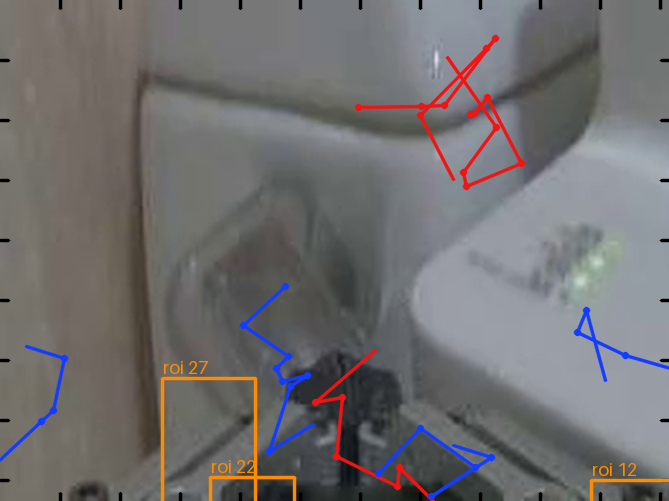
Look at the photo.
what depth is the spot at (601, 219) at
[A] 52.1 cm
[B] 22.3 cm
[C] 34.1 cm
B
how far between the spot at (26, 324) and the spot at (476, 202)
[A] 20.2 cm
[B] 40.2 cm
A
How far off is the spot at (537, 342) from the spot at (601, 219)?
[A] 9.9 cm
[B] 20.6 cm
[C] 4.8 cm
C
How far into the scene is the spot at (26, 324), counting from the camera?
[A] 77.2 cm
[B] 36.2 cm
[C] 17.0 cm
B
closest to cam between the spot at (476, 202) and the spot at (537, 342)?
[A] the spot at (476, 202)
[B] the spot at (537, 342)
B
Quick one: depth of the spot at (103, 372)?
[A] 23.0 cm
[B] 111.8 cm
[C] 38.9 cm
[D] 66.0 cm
C
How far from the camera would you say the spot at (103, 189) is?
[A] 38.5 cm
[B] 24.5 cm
A
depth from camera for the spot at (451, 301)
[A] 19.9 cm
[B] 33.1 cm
A
